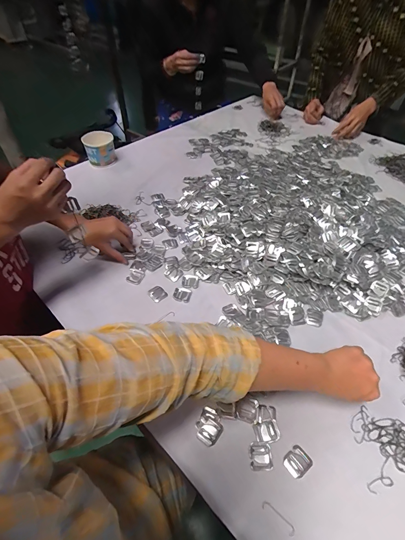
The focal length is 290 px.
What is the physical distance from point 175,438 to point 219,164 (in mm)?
772

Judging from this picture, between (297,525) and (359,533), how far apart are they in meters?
0.078

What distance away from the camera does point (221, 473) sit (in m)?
0.403

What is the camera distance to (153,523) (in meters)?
0.394

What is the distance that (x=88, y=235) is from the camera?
590mm

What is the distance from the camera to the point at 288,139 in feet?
3.468

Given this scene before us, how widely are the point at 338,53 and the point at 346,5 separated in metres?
0.146

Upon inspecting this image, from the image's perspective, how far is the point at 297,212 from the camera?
2.246ft

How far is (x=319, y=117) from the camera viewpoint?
1.137m

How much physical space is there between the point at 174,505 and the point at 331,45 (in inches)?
61.74

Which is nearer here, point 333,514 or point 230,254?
point 333,514

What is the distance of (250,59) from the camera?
1.496 meters

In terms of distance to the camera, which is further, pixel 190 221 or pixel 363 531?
pixel 190 221

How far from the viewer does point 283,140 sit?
1.057 metres

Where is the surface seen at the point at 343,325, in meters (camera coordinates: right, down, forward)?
(0.269, 0.106, 0.562)

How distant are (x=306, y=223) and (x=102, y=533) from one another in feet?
1.982

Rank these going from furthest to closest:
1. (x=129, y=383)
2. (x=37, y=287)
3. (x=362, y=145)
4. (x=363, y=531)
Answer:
(x=362, y=145) → (x=37, y=287) → (x=363, y=531) → (x=129, y=383)

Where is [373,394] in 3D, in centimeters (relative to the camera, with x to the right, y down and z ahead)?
(23.8, 17.3, 41.0)

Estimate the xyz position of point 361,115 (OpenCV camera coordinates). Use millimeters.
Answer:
(558, -542, 1034)

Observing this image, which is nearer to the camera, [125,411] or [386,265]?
[125,411]

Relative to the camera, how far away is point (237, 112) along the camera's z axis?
1207 millimetres

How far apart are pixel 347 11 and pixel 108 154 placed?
1.046m

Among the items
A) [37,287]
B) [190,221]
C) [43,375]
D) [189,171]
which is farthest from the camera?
[189,171]
